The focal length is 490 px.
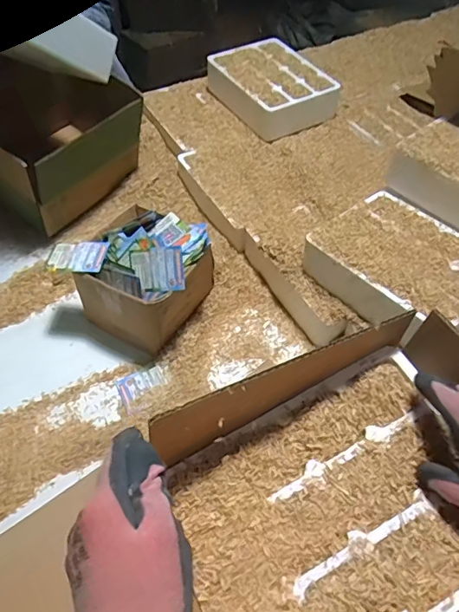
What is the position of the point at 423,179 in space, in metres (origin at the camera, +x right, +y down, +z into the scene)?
(0.288, -0.188, 0.726)

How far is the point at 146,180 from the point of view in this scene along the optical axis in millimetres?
984

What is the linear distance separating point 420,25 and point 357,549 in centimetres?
136.4

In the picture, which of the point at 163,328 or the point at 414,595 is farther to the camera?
the point at 163,328

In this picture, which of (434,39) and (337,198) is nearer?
(337,198)

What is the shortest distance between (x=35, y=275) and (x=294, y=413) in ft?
1.966

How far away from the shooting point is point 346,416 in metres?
0.408

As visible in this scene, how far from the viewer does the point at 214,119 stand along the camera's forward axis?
1024 millimetres

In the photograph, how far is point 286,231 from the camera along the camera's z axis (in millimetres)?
828

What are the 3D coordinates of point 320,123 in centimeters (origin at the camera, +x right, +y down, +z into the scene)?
(18.7, -37.8, 101.4)

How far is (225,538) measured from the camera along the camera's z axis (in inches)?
14.27

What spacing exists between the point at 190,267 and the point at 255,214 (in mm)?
213

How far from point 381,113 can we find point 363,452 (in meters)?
0.898

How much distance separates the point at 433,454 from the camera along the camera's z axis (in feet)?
1.250

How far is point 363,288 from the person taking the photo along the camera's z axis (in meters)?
0.670

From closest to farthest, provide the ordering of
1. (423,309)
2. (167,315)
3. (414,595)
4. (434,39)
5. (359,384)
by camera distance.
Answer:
1. (414,595)
2. (359,384)
3. (423,309)
4. (167,315)
5. (434,39)

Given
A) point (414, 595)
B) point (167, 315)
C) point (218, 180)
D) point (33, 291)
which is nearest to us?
point (414, 595)

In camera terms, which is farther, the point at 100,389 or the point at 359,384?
the point at 100,389

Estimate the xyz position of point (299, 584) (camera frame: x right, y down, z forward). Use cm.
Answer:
(4.9, 19.7, 34.7)

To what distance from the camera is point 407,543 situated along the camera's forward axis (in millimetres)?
352

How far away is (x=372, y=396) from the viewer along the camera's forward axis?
0.412 m

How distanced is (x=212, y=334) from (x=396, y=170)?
14.97 inches

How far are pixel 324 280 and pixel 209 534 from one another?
45.1cm
